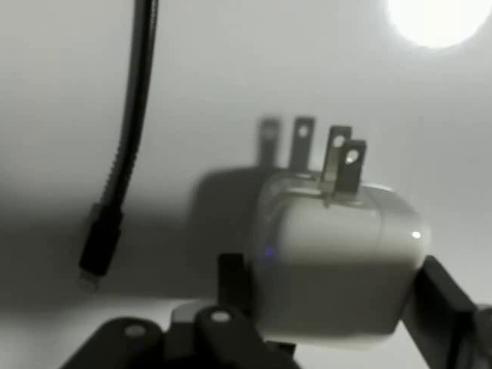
Operator: 1 inch: is the white plug @ (339, 248) wider than that?
Robot: Yes.
Operator: Work out how far the white plug @ (339, 248) is from the camera's viewpoint. Tell me briefly.
Robot: It's about 5.6 inches away.
Operator: In this picture, how far from the camera is the small connector @ (106, 225)? Tell me briefly.
Robot: About 6.2 inches.
